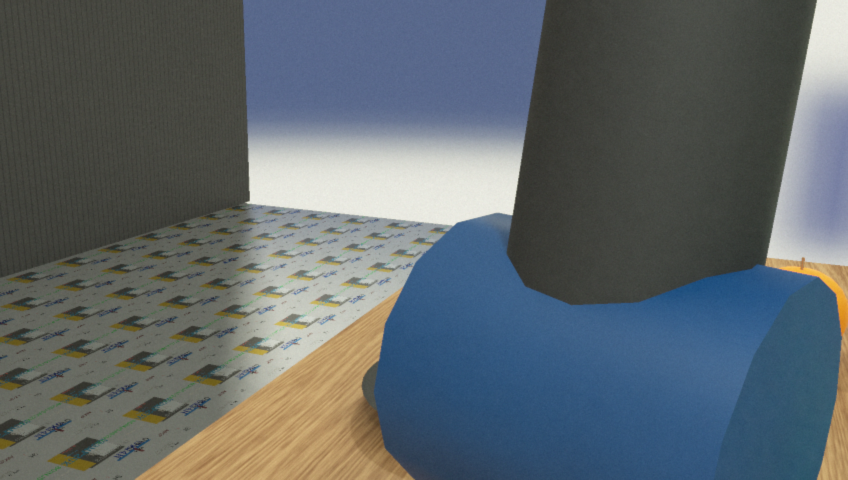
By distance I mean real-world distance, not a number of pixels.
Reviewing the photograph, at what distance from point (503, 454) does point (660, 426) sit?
0.141ft

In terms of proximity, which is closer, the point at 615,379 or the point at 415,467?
the point at 615,379

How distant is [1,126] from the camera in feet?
12.421

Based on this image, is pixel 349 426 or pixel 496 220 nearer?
pixel 496 220

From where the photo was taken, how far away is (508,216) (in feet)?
0.811

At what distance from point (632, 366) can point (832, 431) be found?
1.405ft

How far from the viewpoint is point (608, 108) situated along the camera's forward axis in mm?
188

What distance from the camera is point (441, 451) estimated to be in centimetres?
21.3

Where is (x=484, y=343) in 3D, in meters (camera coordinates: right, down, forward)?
(0.015, 0.026, 0.202)

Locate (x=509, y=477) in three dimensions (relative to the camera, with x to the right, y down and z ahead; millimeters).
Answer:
(21, 59, 198)

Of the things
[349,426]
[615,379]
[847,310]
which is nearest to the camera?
[615,379]

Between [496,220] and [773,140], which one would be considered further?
[496,220]

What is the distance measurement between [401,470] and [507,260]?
28.8cm

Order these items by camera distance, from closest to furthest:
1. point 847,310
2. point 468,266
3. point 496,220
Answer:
point 468,266
point 496,220
point 847,310

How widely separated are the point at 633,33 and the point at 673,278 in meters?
0.058

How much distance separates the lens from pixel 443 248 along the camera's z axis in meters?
0.229

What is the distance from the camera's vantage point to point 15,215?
391.6cm

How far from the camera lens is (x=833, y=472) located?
477mm

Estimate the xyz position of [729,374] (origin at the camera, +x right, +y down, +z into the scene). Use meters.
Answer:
(0.064, 0.028, 0.166)

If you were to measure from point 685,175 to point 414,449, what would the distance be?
0.343ft

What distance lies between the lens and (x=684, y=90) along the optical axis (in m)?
0.182

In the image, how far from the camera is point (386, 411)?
0.224 m

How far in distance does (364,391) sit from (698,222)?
1.222 feet
